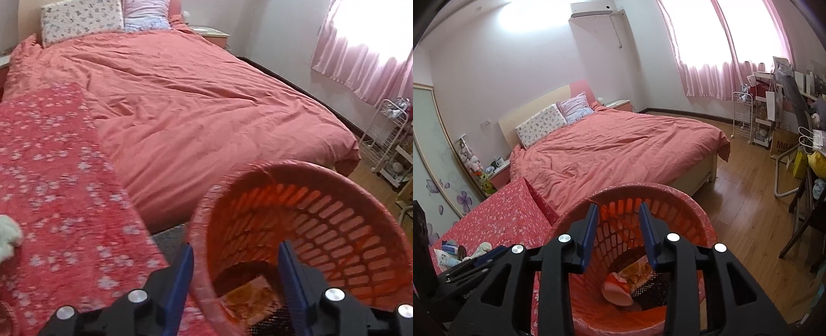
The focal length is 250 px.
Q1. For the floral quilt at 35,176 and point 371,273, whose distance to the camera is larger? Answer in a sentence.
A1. In this photo, of the floral quilt at 35,176 and point 371,273, the more distant one is point 371,273.

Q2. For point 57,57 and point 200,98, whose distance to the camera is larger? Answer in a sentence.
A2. In this photo, of point 57,57 and point 200,98, the more distant one is point 57,57.

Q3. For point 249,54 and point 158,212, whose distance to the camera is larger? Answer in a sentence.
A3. In this photo, of point 249,54 and point 158,212, the more distant one is point 249,54.

